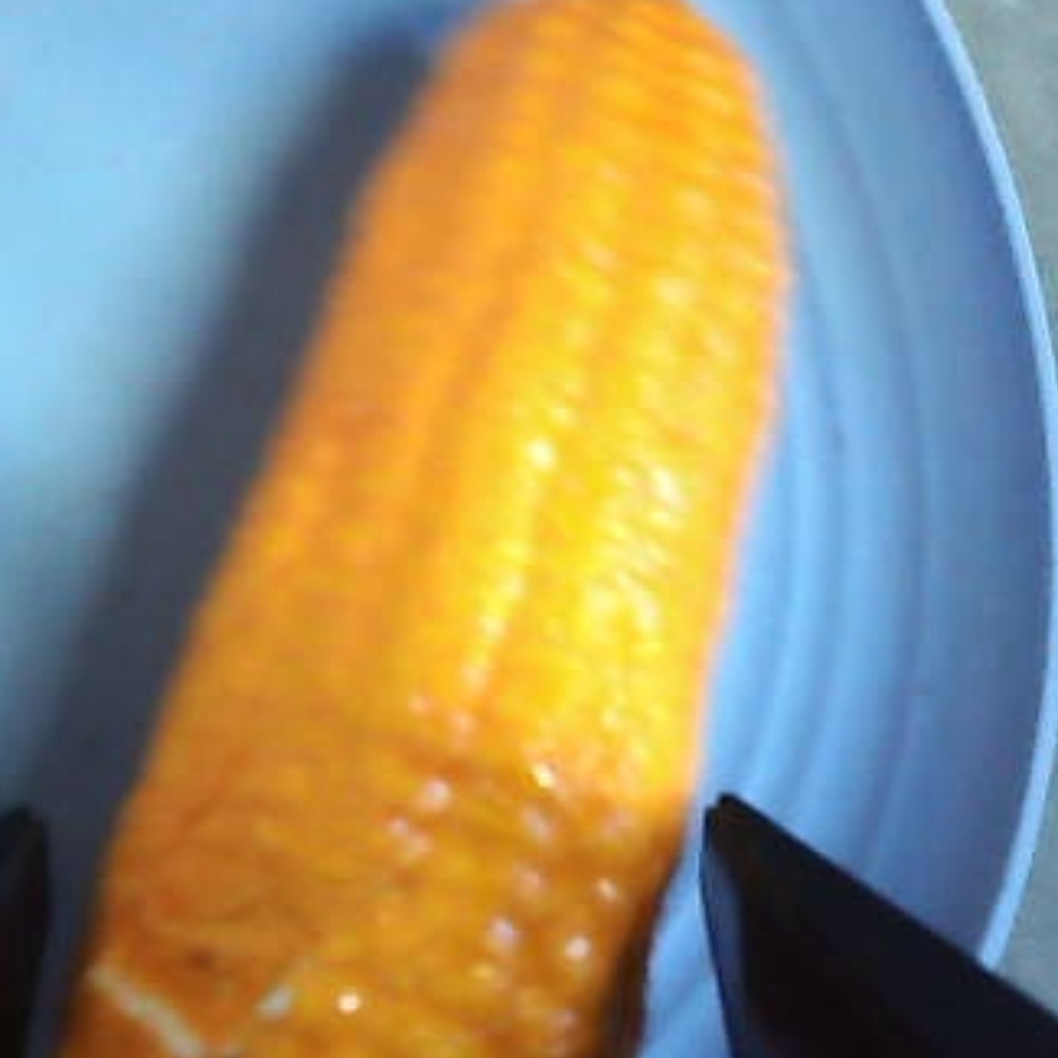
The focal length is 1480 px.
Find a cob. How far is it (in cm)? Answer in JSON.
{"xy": [455, 687], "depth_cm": 11.8}
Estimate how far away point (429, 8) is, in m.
0.188
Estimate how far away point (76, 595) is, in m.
0.163
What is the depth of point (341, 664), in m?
0.121
